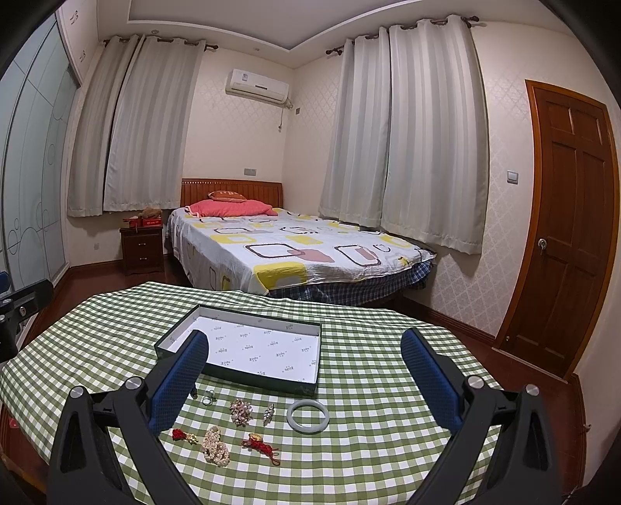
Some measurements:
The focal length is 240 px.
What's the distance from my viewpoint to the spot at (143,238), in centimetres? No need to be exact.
191
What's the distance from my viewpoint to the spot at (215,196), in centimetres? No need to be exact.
233
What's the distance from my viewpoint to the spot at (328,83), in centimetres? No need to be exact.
221
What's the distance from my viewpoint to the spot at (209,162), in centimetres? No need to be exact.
247
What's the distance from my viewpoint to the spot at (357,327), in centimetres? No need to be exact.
61
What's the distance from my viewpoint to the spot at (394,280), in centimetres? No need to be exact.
133
